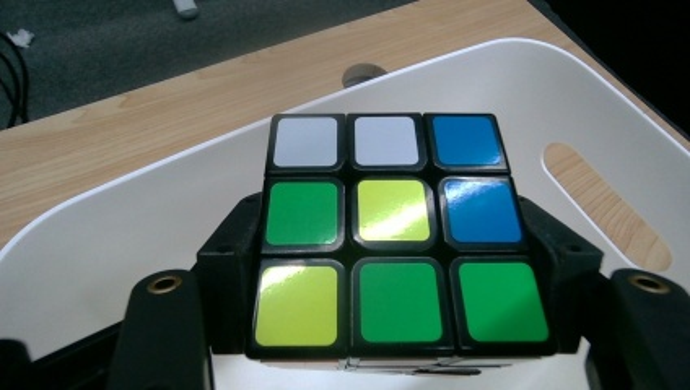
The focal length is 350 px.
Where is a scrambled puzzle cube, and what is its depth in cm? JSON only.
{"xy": [388, 236], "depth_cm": 7.8}
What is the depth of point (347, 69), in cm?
36.1
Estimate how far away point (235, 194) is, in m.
0.163
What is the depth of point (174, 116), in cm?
31.9
